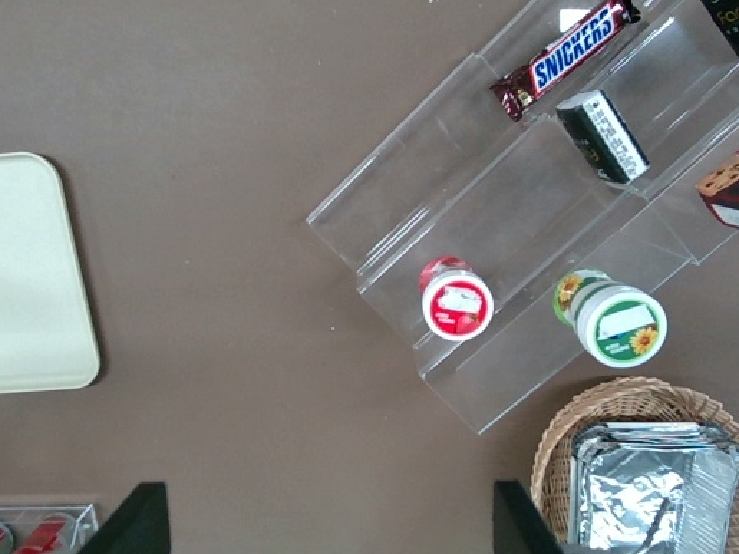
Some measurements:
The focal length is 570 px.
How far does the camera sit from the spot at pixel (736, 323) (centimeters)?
60.9 centimeters
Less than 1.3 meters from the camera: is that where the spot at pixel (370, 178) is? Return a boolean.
True
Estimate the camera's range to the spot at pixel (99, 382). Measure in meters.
0.646 meters
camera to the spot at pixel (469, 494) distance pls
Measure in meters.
0.666 meters
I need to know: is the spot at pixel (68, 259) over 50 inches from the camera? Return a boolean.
False
